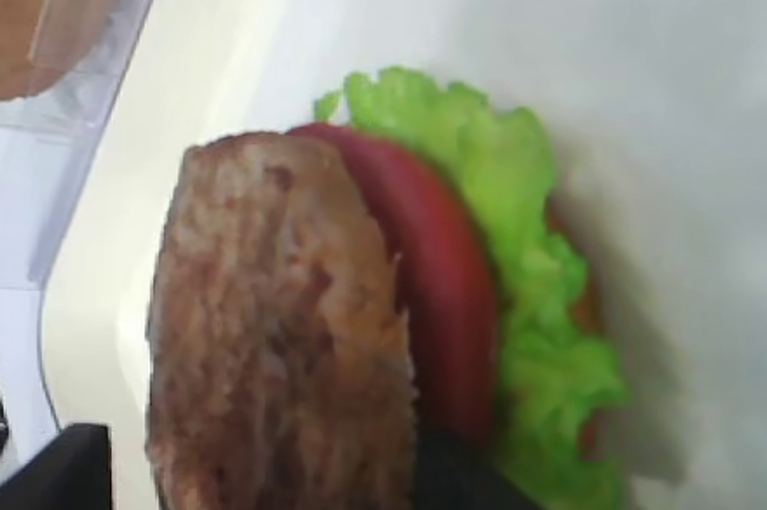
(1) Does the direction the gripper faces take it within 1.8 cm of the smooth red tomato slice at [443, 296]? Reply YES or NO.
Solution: NO.
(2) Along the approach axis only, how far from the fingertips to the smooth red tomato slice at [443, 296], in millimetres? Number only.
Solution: 17
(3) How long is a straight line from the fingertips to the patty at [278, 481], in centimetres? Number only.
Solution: 0.5
